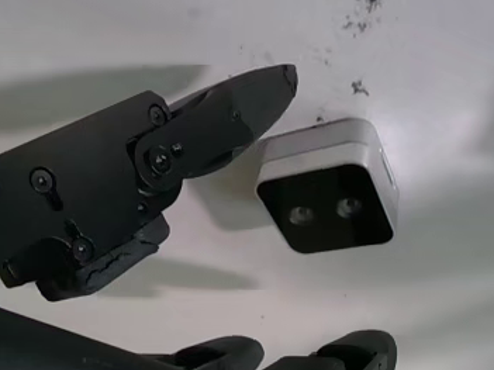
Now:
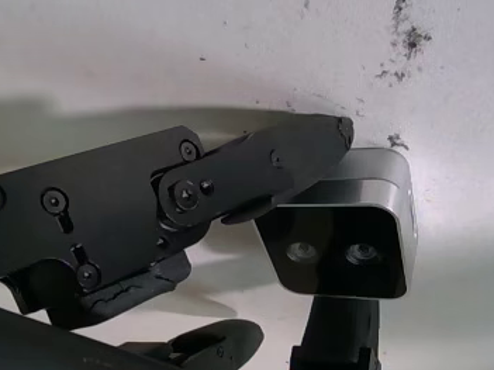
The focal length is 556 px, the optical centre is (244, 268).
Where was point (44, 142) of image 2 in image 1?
[35, 100]
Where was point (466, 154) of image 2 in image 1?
[417, 97]
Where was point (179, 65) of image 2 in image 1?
[171, 19]
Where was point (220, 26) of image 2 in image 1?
out of view
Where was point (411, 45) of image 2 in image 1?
out of view
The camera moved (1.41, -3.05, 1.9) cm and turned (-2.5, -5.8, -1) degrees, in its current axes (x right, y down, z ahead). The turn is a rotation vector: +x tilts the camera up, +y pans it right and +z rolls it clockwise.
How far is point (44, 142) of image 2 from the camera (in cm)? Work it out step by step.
Match in image 1: (35, 100)
Lens distortion: small
Corrected for the turn = (35, 100) rotated by (2.5, 5.8, 1) degrees = (98, 76)
Disparity in y = 76 - 142 = -66 px
Pixels from centre = 76 - 268 = -192 px
Depth = (focal length * move down - pixels from centre * move ahead) / disparity = (556 * (-3.05) - (-192) * 1.9) / (-66) = (-1695.8 - (-364.8)) / (-66) = -1331 / (-66) = 20.2 cm
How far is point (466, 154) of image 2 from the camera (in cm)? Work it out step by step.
Match in image 1: (417, 97)
Lens distortion: small
Corrected for the turn = (417, 97) rotated by (2.5, 5.8, 1) degrees = (487, 67)
Disparity in y = 67 - 154 = -87 px
Pixels from centre = 67 - 268 = -201 px
Depth = (focal length * move down - pixels from centre * move ahead) / disparity = (556 * (-3.05) - (-201) * 1.9) / (-87) = (-1695.8 - (-381.9)) / (-87) = -1313.9 / (-87) = 15.1 cm
